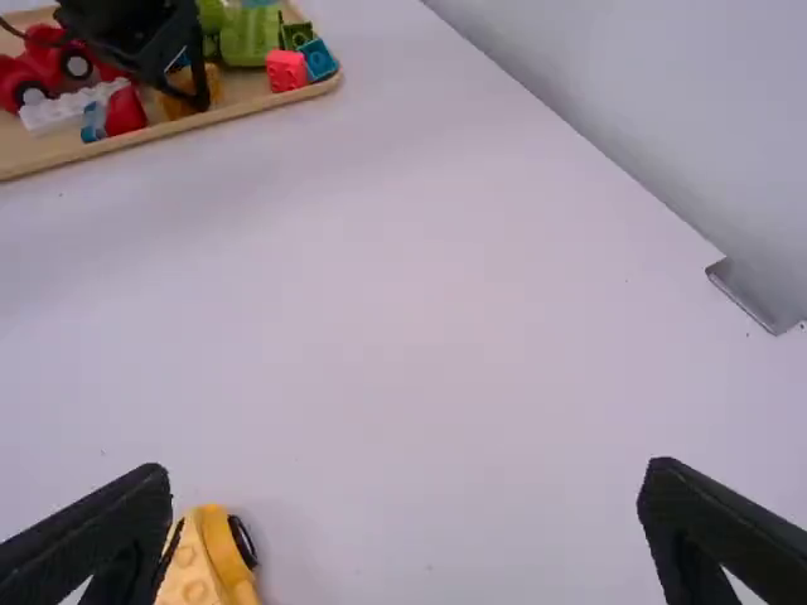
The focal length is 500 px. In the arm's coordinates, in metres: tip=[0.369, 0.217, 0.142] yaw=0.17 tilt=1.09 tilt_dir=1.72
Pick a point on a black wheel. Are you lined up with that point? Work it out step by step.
Black wheel: at (240, 532)
Spot straight below the gripper: (396, 600)
Gap right in the picture ~ -0.076 m
Gap up in the picture ~ 0.026 m
Picture right, in the arm's axes = (cos(yaw), sin(yaw)) = (cos(0.17), sin(0.17)) = (0.986, 0.169)
Picture up, in the arm's axes = (-sin(yaw), cos(yaw)) = (-0.169, 0.986)
Move = gap right * picture right + gap up * picture up = -0.076 * (0.986, 0.169) + 0.026 * (-0.169, 0.986) = (-0.079, 0.013) m
New position = tip + move = (0.369, 0.217) + (-0.079, 0.013) = (0.290, 0.230) m
Length of the move = sqrt((-0.079)**2 + 0.013**2) = 0.080 m
Lined up (within 0.02 m)? 0.080 >= 0.02, so no
